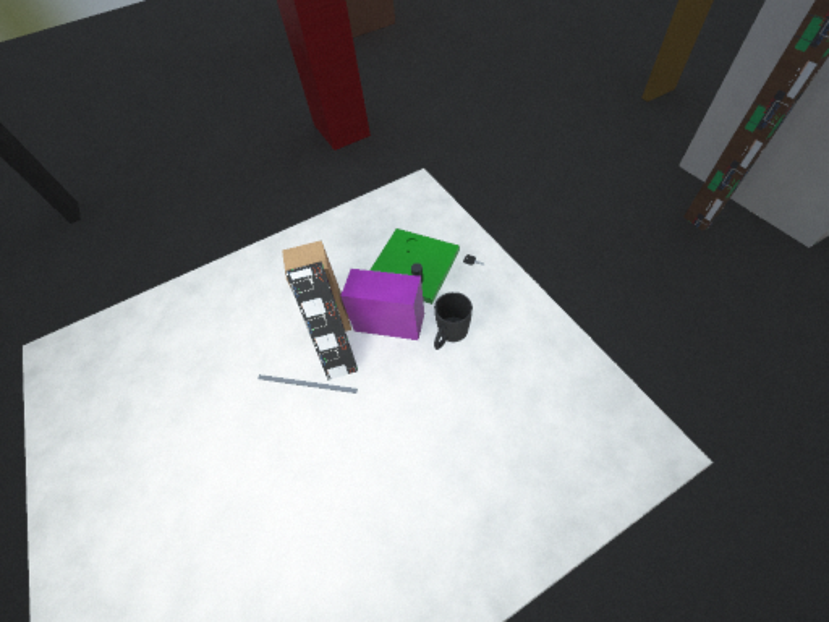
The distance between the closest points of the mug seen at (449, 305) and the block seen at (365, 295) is 30 mm.
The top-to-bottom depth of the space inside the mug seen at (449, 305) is 78 mm.
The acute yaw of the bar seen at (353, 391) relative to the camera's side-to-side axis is 10°.
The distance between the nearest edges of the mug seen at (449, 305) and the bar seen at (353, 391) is 169 mm.
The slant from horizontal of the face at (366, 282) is 0°.
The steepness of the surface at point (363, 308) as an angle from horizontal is 90°.
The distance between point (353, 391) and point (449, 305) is 255 mm.
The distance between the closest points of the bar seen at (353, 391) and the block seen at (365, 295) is 126 mm.
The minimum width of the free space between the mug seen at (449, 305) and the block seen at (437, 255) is 45 mm.
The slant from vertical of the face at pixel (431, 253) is 90°.
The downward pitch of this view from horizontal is 56°.
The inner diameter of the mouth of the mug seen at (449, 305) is 67 mm.
